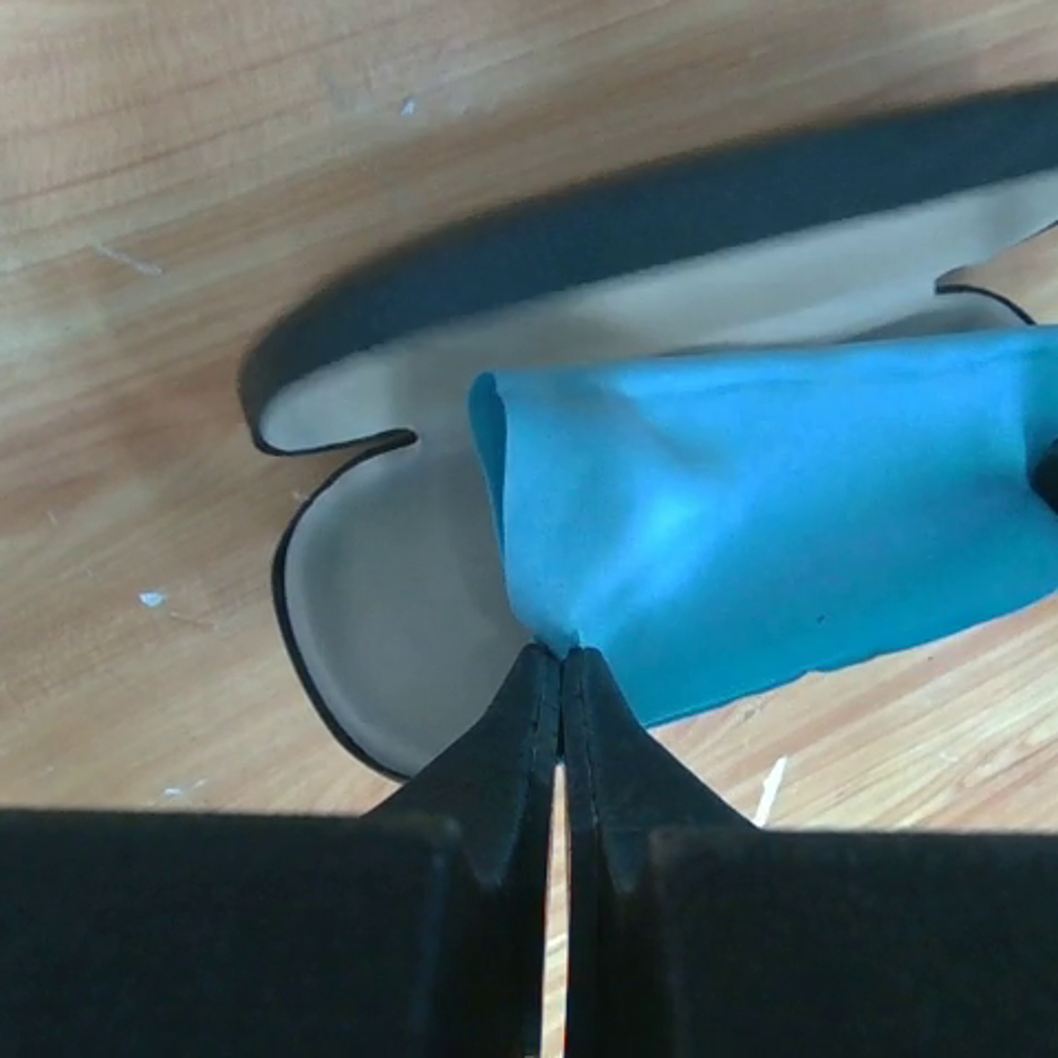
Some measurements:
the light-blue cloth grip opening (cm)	5.6
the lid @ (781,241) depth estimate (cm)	16.2
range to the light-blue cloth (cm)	16.5
